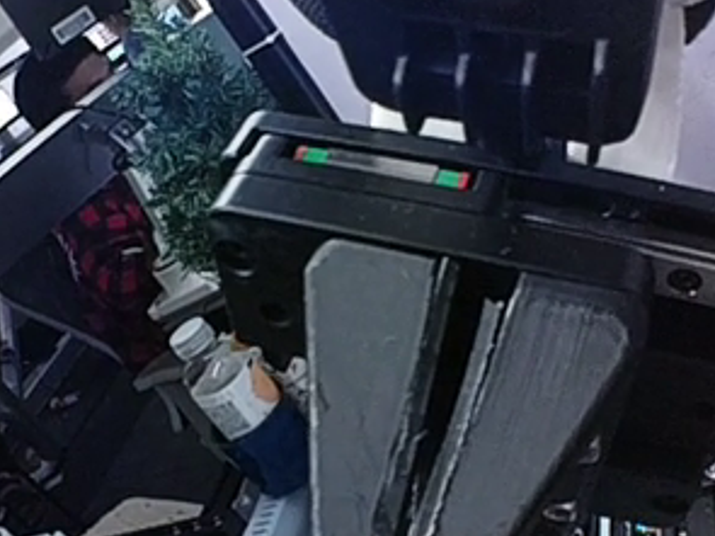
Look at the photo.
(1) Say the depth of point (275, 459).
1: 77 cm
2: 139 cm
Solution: 1: 77 cm
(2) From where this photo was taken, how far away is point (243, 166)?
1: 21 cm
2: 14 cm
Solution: 2: 14 cm
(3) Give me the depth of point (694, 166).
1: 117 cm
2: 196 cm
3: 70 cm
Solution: 3: 70 cm
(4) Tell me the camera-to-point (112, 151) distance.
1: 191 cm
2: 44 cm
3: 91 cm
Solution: 3: 91 cm
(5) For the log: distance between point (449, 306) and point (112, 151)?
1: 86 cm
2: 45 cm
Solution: 1: 86 cm
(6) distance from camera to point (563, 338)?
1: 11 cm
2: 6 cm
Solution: 1: 11 cm
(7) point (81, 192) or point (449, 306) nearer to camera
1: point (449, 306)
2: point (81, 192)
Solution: 1: point (449, 306)
